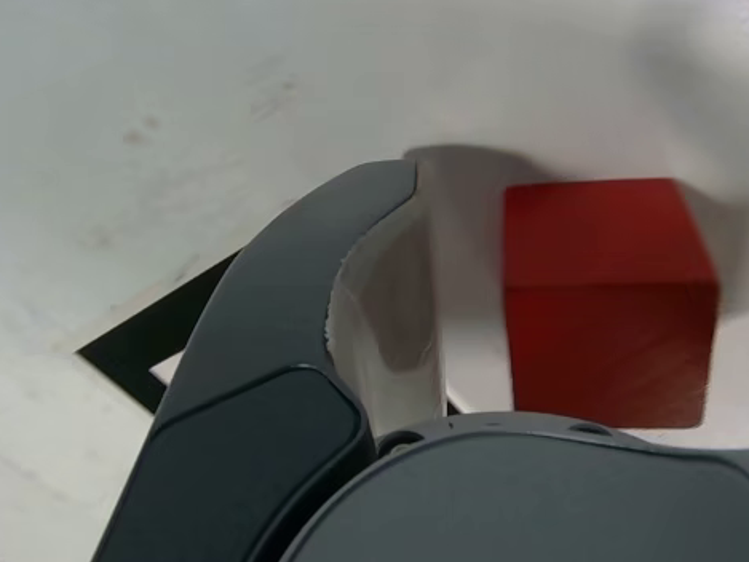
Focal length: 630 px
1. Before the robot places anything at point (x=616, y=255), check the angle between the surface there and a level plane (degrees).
89 degrees
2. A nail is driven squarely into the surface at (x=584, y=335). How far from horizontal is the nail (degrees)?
85 degrees
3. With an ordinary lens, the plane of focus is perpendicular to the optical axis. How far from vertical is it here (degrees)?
51 degrees
